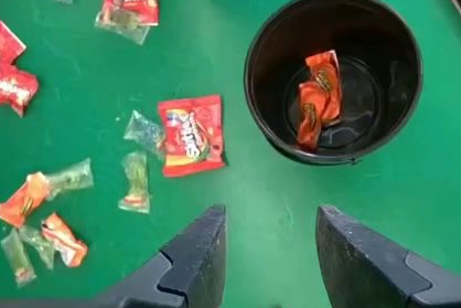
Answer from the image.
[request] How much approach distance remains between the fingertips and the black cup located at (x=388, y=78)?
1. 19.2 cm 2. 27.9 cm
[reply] 2
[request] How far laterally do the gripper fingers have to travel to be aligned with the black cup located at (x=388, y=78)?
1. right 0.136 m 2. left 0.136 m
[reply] 1
